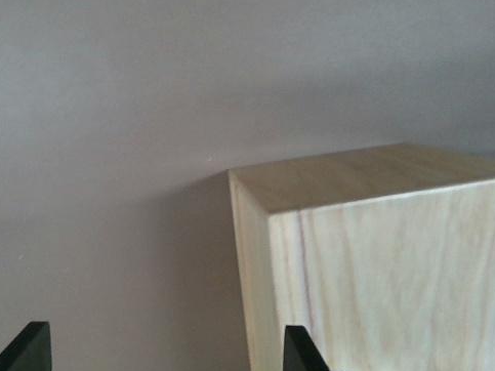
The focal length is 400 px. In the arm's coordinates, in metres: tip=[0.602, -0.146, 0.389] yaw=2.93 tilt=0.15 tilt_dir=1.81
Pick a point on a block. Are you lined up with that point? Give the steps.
Block: at (381, 249)
Where the gripper would land: (166, 180)
Gap right in the picture ≈ 0.198 m
Gap up in the picture ≈ -0.033 m
Picture right, in the arm's axes = (cos(yaw), sin(yaw)) = (cos(2.93), sin(2.93)) = (-0.978, 0.210)
Picture up, in the arm's axes = (-sin(yaw), cos(yaw)) = (-0.210, -0.978)
Move = gap right × picture right + gap up × picture up = 0.198 × (-0.978, 0.210) + (-0.033) × (-0.210, -0.978) = (-0.187, 0.074) m
New position = tip + move = (0.602, -0.146) + (-0.187, 0.074) = (0.415, -0.072) m
Length of the move = √((-0.187)² + 0.074²) = 0.201 m
Lined up (within 0.02 m)? 0.201 ≥ 0.02, so no
